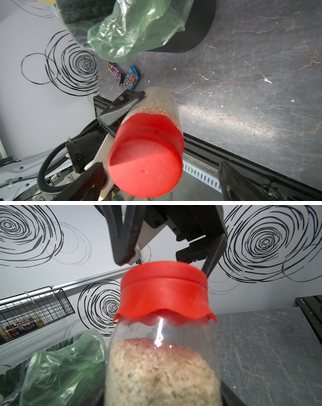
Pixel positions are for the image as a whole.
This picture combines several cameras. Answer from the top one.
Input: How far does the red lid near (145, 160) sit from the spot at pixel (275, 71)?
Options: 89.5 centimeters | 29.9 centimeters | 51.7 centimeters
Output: 29.9 centimeters
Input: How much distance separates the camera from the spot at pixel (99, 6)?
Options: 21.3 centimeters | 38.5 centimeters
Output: 21.3 centimeters
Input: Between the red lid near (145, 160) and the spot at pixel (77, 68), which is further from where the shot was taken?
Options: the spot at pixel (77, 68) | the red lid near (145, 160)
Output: the spot at pixel (77, 68)
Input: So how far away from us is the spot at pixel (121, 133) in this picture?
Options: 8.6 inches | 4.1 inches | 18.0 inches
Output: 4.1 inches
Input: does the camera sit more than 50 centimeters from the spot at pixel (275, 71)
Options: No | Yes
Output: No
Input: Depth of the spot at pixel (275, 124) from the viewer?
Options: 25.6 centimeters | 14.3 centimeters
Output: 25.6 centimeters
